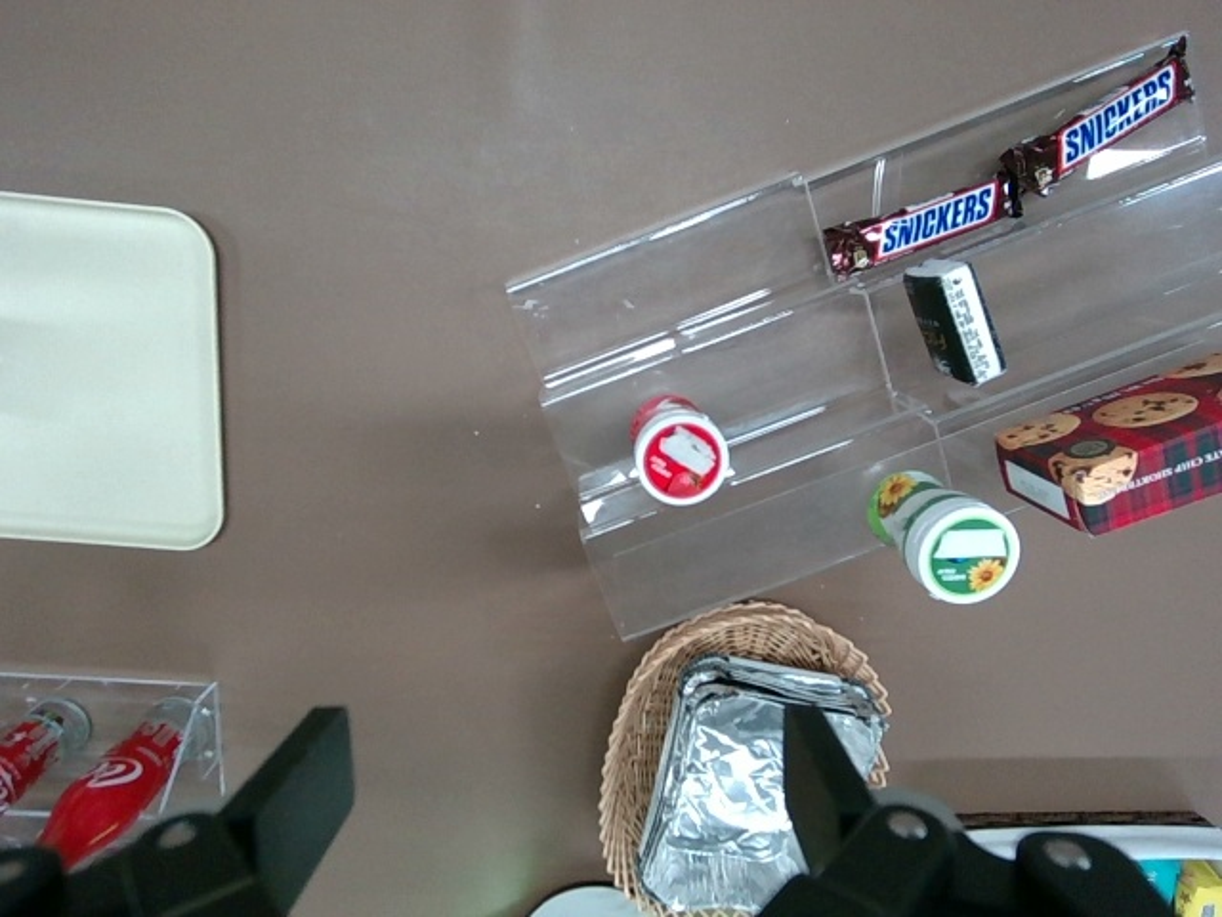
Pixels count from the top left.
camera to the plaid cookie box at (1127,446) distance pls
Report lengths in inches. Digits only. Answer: 15.3
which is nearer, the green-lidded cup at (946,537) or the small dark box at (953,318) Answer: green-lidded cup
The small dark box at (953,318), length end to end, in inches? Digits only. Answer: 3.1
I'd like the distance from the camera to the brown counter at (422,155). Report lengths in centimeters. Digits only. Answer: 52.8
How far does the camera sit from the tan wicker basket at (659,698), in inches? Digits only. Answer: 24.1
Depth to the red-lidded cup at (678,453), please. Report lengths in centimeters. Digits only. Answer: 40.7
